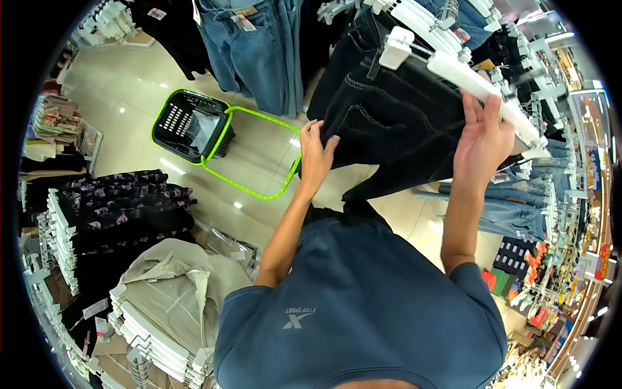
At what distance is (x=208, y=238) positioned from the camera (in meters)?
1.29

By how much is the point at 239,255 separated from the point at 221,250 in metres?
0.14

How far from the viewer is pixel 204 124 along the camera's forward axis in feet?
3.73

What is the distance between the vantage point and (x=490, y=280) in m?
1.79

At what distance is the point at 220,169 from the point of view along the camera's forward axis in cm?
127.9

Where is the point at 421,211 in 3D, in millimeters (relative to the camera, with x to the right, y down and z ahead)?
(938, 23, 1691)

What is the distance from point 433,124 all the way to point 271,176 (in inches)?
49.29

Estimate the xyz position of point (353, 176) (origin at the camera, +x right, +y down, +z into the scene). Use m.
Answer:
(0.220, -0.215, 1.321)

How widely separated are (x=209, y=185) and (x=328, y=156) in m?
1.29

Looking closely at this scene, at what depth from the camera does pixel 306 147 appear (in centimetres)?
41.1

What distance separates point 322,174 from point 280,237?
6.23 inches

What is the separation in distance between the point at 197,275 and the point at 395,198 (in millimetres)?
1433

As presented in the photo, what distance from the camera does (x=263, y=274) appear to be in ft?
1.25

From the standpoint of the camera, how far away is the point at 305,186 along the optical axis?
40.7cm

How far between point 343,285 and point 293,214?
0.19 metres

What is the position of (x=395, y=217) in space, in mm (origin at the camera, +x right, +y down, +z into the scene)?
(648, 77, 1663)

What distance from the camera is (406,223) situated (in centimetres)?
175.0

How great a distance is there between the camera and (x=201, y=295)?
425mm
